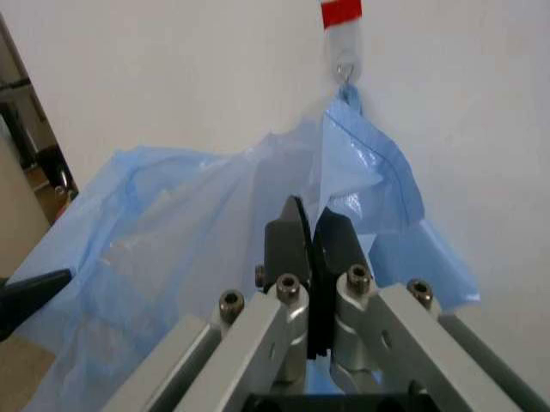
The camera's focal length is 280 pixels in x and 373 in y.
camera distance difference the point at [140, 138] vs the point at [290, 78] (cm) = 18
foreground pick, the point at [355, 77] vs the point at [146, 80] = point at [355, 77]
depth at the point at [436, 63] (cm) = 33
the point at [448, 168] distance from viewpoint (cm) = 37
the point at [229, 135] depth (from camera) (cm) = 50
